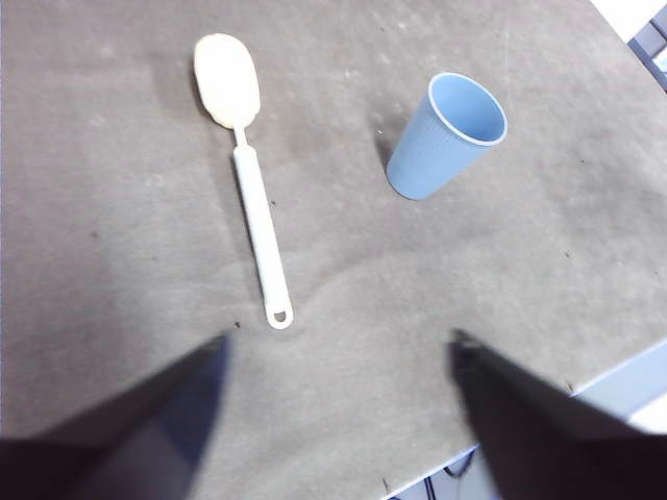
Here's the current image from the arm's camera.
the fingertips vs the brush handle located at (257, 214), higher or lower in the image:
Lower
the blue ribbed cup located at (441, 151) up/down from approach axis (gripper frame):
0.008 m up
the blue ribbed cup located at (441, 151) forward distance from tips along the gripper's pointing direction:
0.307 m
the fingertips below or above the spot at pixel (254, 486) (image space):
Above
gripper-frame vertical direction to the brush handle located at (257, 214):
Down
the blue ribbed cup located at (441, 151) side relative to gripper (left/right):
Right
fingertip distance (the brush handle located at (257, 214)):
0.270 m
